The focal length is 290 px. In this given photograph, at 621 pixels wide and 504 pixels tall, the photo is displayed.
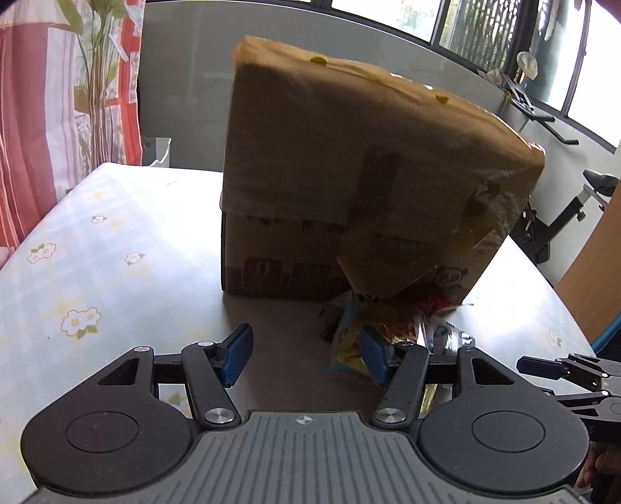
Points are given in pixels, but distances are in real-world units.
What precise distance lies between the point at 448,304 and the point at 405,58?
61.15 inches

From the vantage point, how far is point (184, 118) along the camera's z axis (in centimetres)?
125.2

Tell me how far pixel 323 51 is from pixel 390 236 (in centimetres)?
137.9

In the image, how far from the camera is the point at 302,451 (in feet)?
0.161

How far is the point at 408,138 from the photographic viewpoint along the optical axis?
187mm

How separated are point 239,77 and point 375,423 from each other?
0.193 m

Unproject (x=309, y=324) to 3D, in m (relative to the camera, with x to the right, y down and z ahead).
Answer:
(0.005, 0.061, 0.279)

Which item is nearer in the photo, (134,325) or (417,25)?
(134,325)

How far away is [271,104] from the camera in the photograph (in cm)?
16.9

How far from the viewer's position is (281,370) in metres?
0.236

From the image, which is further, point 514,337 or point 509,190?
point 514,337

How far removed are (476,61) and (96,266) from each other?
229.0 cm

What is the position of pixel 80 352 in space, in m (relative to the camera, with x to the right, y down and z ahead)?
(-0.199, 0.081, 0.193)

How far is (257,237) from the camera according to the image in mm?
241

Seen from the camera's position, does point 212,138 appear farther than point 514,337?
Yes

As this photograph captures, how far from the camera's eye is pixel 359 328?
0.723 ft

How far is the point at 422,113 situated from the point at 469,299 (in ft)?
0.942

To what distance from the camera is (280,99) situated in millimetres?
167

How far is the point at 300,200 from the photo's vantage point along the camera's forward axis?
221mm

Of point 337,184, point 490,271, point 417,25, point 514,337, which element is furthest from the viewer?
point 417,25

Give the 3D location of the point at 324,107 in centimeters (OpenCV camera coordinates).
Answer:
(1.3, -10.2, 17.2)

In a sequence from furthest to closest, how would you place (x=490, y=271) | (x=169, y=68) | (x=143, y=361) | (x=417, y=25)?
1. (x=417, y=25)
2. (x=169, y=68)
3. (x=490, y=271)
4. (x=143, y=361)

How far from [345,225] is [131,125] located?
28.05 inches
